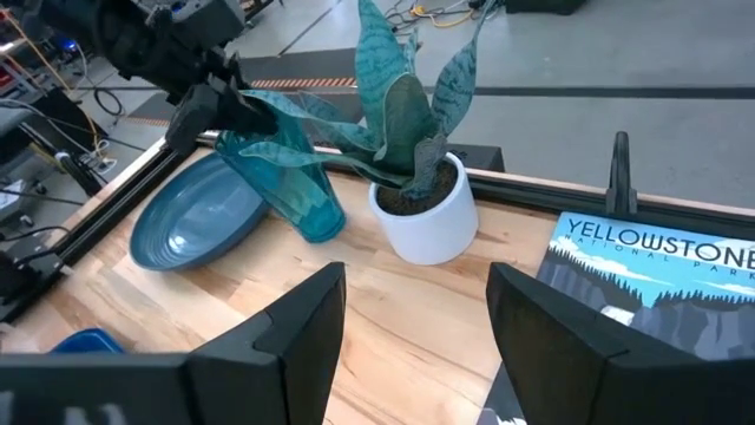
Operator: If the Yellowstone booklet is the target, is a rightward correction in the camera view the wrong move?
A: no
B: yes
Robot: A: no
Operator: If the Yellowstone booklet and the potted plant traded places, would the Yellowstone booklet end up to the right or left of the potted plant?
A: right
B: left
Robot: B: left
